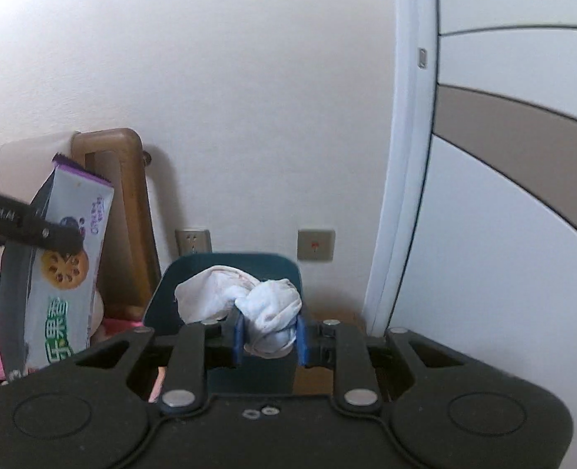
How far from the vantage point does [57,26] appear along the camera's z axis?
42.4 centimetres

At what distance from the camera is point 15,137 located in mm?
538

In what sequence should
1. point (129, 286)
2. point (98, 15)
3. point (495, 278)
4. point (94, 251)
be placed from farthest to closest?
1. point (129, 286)
2. point (98, 15)
3. point (495, 278)
4. point (94, 251)

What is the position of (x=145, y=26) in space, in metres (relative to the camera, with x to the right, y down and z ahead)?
(-0.280, -0.422, 0.463)

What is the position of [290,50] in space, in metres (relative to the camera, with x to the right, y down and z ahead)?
(0.010, -0.349, 0.510)

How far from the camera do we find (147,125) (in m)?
0.57

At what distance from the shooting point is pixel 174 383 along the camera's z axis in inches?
2.32

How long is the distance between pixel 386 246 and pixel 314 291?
0.734 feet

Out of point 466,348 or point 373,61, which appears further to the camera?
point 373,61

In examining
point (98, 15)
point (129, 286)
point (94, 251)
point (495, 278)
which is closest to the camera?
point (94, 251)

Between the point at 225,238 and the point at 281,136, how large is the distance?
10.59 inches

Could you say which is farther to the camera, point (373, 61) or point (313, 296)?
point (313, 296)

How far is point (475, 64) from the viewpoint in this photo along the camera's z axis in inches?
13.05

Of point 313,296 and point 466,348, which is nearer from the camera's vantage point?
point 466,348

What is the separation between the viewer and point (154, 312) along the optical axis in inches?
16.22

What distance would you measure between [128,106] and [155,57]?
0.12m

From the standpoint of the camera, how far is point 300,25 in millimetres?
485

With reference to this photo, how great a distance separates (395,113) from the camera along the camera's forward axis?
55.6 cm

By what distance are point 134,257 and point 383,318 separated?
24.73 inches

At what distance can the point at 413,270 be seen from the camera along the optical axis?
621 mm

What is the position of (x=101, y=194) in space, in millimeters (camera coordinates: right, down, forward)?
(-165, -37, 235)

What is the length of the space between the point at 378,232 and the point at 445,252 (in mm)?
231

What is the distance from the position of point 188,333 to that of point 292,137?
0.56 m
